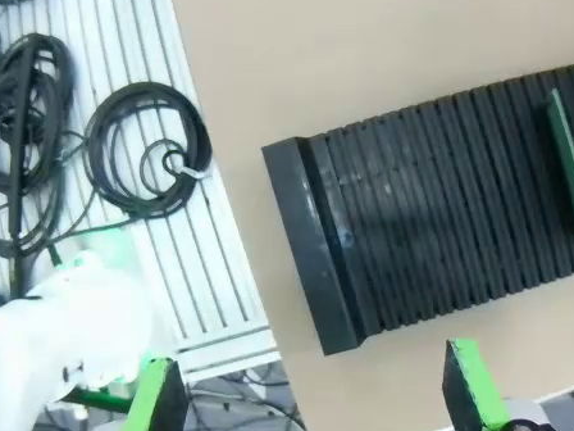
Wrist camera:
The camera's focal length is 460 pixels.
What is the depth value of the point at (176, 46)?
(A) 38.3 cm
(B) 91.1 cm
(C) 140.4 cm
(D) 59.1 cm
(D)
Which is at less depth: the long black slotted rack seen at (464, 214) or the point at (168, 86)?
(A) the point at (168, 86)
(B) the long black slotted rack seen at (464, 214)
(B)
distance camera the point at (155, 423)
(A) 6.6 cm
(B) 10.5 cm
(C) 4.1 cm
(B)
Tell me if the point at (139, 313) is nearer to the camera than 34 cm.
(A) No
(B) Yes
(A)
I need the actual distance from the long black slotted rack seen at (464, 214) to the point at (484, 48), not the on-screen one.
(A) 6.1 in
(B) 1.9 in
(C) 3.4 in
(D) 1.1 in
(A)
